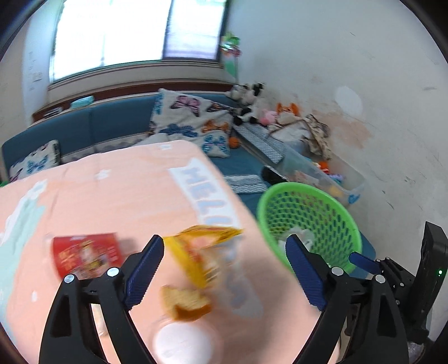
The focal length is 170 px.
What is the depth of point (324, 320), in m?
0.04
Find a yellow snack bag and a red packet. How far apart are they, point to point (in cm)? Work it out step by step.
Yellow snack bag: pixel (185, 245), depth ≈ 21.0 cm
Red packet: pixel (83, 256), depth ≈ 15.1 cm
Gap in the image plane ≈ 12.8 cm
Depth gap = 21.0 − 15.1 = 5.9 cm
Total distance = √(gap in the image plane² + depth gap²) = √(12.8² + 5.9²) = 14.1 cm
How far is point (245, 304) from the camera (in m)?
0.20
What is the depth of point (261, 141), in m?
1.08
